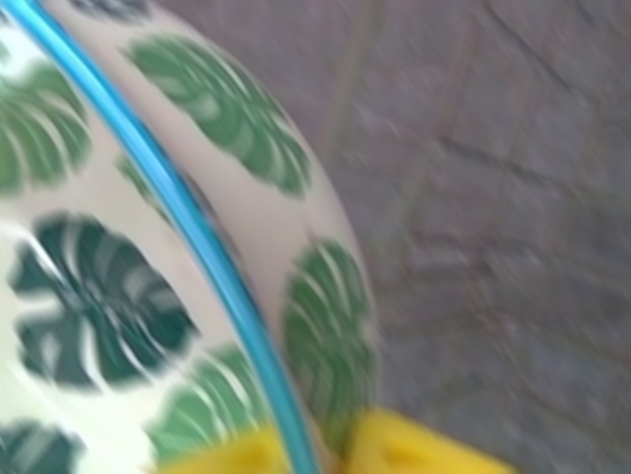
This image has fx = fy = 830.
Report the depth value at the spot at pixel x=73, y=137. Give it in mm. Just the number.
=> 141
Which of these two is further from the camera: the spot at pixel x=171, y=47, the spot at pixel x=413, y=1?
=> spot at pixel x=413, y=1
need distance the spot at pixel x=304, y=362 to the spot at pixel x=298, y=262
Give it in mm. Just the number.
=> 10
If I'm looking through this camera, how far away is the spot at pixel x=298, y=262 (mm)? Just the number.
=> 83
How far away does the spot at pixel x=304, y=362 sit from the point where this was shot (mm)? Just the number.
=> 78
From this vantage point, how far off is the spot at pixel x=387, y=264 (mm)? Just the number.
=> 411
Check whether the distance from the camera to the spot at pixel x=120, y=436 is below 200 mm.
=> Yep
